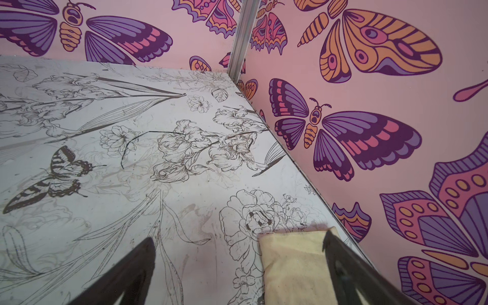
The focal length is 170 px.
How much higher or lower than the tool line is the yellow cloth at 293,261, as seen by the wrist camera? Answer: down: 0.125 meters
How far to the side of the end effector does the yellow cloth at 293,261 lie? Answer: right: 0.066 meters
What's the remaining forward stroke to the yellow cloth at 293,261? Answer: about 0.072 meters
